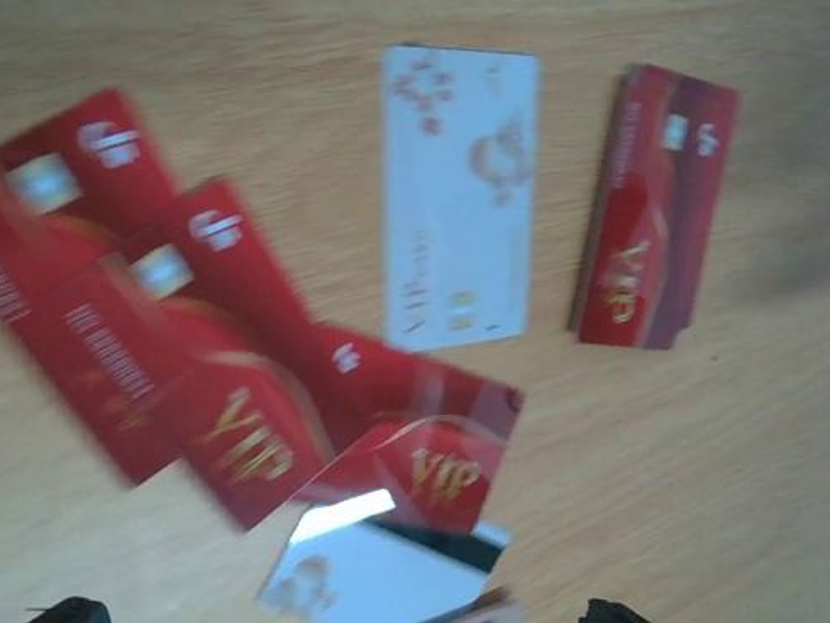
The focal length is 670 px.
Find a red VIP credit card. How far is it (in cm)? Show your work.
Position in the image: (673, 122)
Opposite edges: (624, 345), (684, 76)
Apparent size = √((684 - 624)² + (345 - 76)²) = 276 px
True size ≈ 9.4 cm
Distance from the camera = focal length · true size / apparent size = 670 · 9.4 / 276 = 22.8 cm
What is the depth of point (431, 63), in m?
0.183
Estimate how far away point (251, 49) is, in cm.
16.1
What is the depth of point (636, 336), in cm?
24.4
